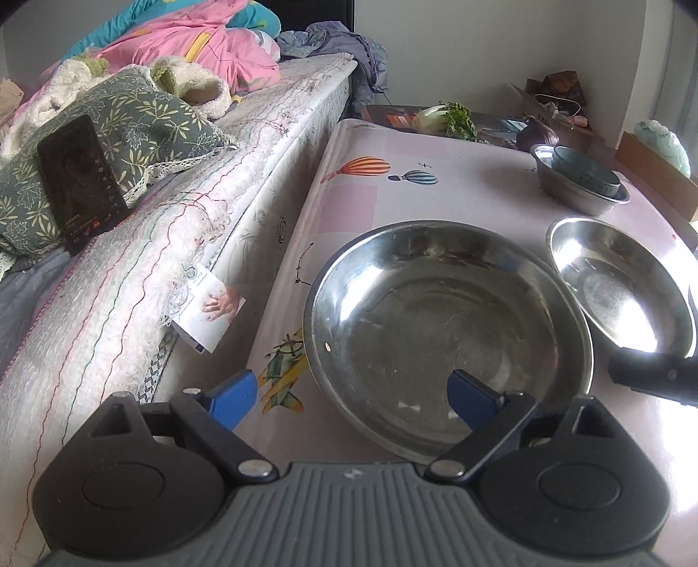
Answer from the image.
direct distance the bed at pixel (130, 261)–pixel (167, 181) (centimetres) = 18
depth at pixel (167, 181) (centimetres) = 31
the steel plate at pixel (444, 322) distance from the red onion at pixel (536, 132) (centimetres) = 59
